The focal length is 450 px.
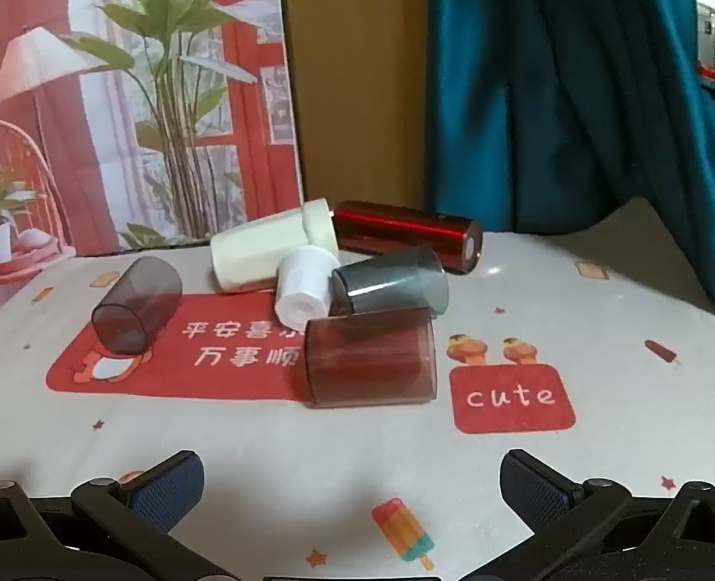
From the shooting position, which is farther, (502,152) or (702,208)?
(502,152)

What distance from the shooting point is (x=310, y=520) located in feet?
0.805

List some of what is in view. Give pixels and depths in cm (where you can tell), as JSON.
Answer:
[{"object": "teal curtain", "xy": [557, 72], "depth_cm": 43.5}, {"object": "shiny red cylinder", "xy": [407, 234]}, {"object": "large cream cup", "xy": [270, 246], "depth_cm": 46.2}, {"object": "grey cup", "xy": [390, 284], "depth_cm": 38.7}, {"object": "translucent brown cup", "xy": [371, 357], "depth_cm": 30.5}, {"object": "smoky clear cup", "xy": [139, 305]}]

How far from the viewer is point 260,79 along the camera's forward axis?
2.342 feet

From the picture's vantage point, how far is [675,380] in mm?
317

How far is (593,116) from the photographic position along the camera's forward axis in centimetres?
44.5

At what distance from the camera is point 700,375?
1.045ft

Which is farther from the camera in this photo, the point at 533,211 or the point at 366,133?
the point at 366,133

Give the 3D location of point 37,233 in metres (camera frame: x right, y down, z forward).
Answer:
(-0.657, -0.139, 0.771)

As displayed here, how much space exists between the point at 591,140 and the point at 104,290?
0.646 metres

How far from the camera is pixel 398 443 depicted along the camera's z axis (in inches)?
11.63

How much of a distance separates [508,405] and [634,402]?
0.350 ft

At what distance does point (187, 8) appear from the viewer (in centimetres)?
62.9

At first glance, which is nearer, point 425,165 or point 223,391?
point 223,391

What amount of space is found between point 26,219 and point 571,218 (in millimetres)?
987

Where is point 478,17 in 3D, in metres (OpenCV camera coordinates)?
(0.137, -0.322, 0.450)

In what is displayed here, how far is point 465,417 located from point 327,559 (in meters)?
0.143

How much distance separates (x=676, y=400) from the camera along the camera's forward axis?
0.298 metres
